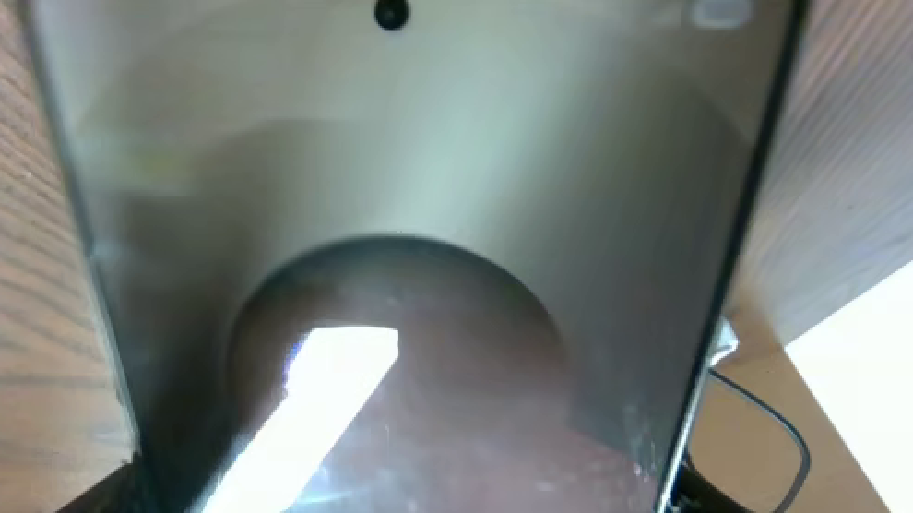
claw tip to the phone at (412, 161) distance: 0.055 metres
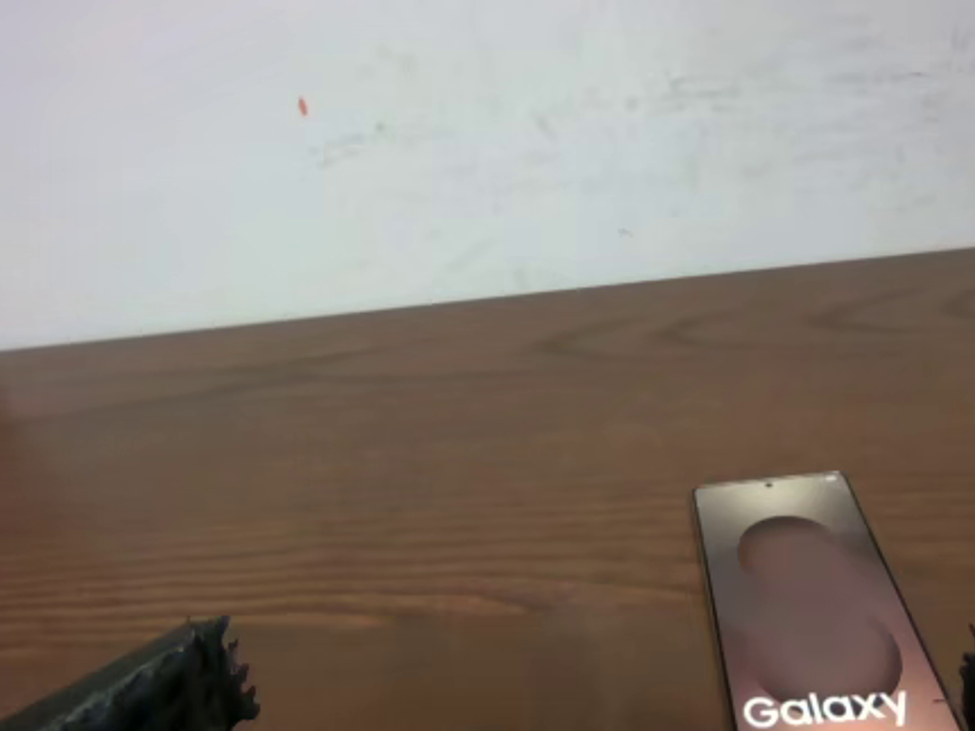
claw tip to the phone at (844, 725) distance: 0.197 metres
